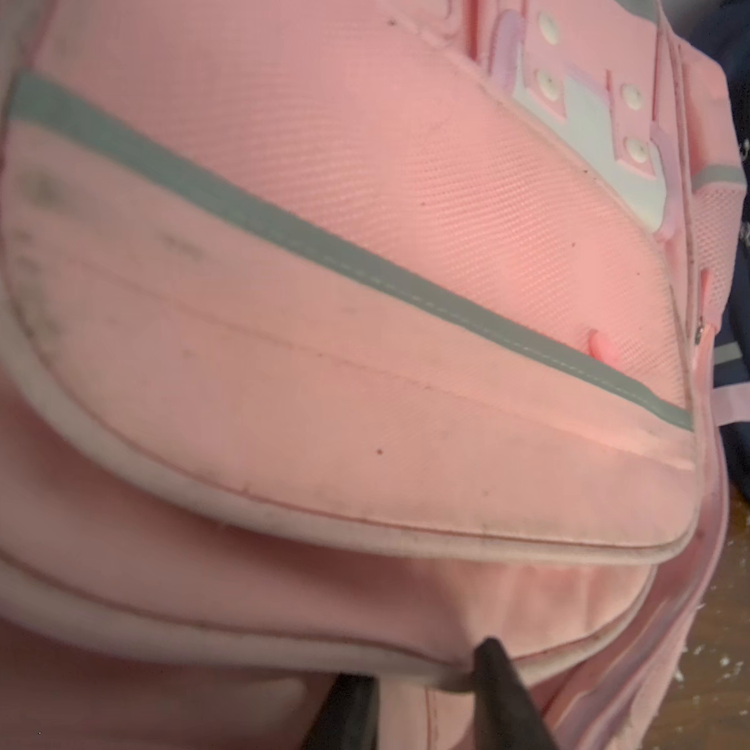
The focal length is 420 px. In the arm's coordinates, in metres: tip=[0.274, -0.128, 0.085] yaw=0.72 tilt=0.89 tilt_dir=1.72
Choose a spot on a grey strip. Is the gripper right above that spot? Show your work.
Grey strip: pixel (44, 105)
Going straight down, the gripper lands at: (419, 619)
Gap right in the picture ~ -0.078 m
Gap up in the picture ~ 0.083 m
Picture right, in the arm's axes = (cos(yaw), sin(yaw)) = (cos(0.72), sin(0.72)) = (0.752, 0.659)
Picture up, in the arm's axes = (-sin(yaw), cos(yaw)) = (-0.659, 0.752)
Move = gap right * picture right + gap up * picture up = -0.078 * (0.752, 0.659) + 0.083 * (-0.659, 0.752) = (-0.113, 0.011) m
New position = tip + move = (0.274, -0.128) + (-0.113, 0.011) = (0.161, -0.117) m
Distance to move = sqrt((-0.113)**2 + 0.011**2) = 0.114 m
Lined up (within 0.02 m)? 0.114 >= 0.02, so no
